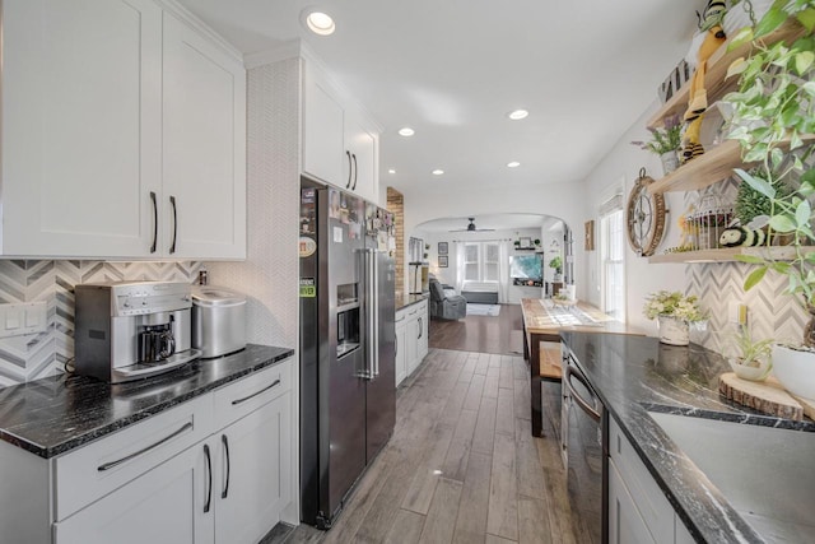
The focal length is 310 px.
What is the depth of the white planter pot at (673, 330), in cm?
172.3
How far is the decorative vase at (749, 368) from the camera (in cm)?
106.6
